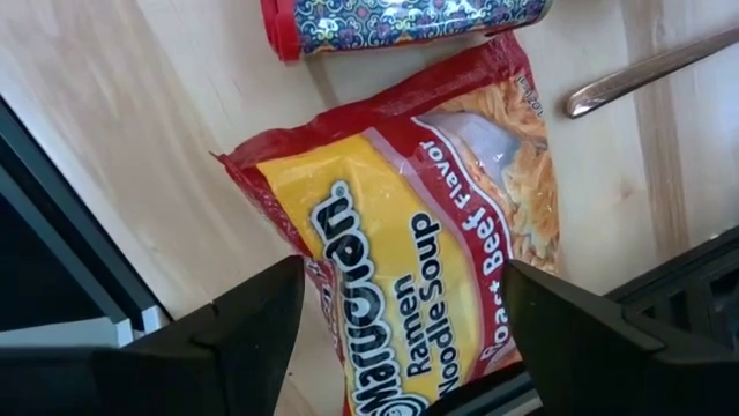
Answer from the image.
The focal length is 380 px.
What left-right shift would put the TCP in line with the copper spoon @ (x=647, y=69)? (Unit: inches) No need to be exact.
Right by 5 inches
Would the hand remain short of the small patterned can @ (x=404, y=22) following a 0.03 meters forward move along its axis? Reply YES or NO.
NO
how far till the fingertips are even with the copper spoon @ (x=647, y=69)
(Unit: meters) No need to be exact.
Roughly 0.09 meters
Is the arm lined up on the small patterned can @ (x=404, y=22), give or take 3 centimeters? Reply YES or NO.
NO
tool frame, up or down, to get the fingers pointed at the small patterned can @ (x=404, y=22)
Up
